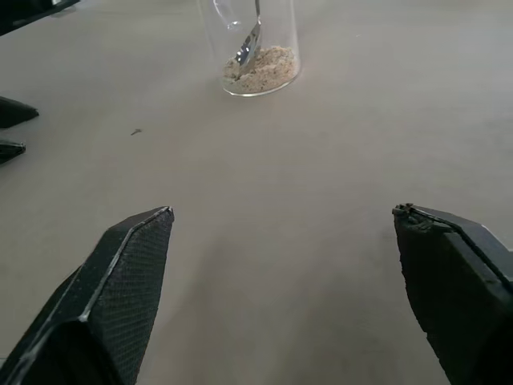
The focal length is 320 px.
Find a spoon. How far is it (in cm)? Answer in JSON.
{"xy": [246, 55], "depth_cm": 20.6}
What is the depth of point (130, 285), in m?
0.068
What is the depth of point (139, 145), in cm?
20.3
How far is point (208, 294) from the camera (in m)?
0.108
